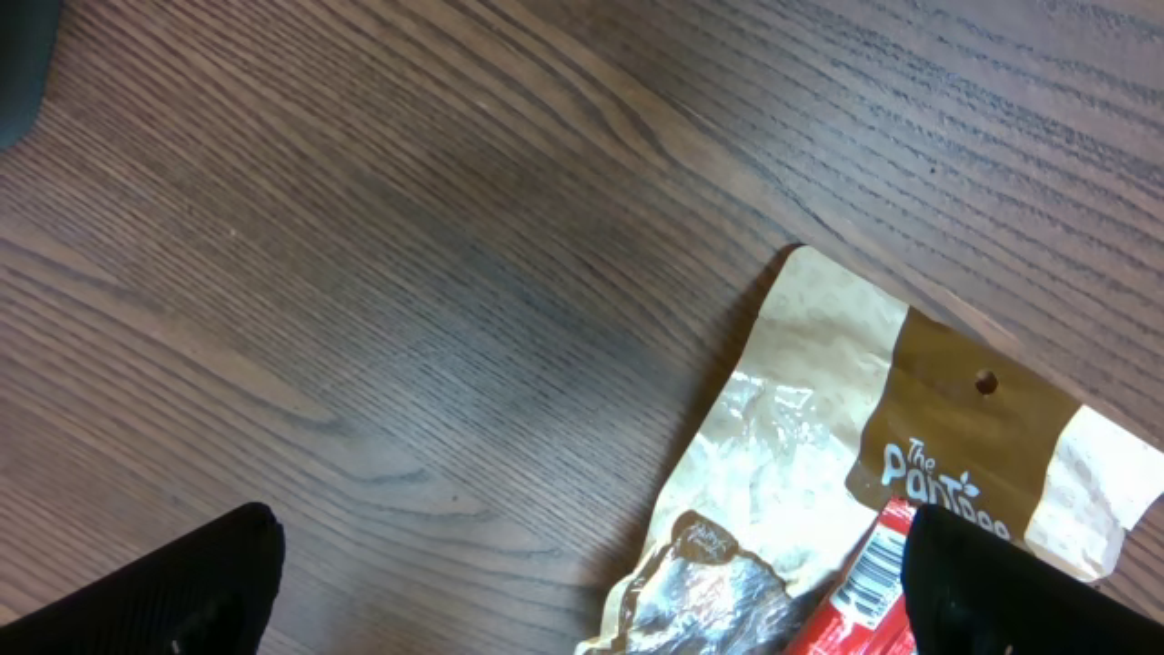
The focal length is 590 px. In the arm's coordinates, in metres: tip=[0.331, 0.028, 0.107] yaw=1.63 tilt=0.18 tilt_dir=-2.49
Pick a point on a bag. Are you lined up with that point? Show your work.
Bag: at (855, 457)
Where the gripper would land: (616, 326)
Gap right in the picture ≈ 0.079 m
Gap up in the picture ≈ -0.035 m
Picture right, in the arm's axes = (cos(yaw), sin(yaw)) = (cos(1.63), sin(1.63)) = (-0.059, 0.998)
Picture up, in the arm's axes = (-sin(yaw), cos(yaw)) = (-0.998, -0.059)
Move = gap right × picture right + gap up × picture up = 0.079 × (-0.059, 0.998) + (-0.035) × (-0.998, -0.059) = (0.030, 0.081) m
Goal = tip + move = (0.331, 0.028) + (0.030, 0.081) = (0.361, 0.109) m
Length of the move = √(0.030² + 0.081²) = 0.086 m
Lined up (within 0.02 m)? 0.086 ≥ 0.02, so no
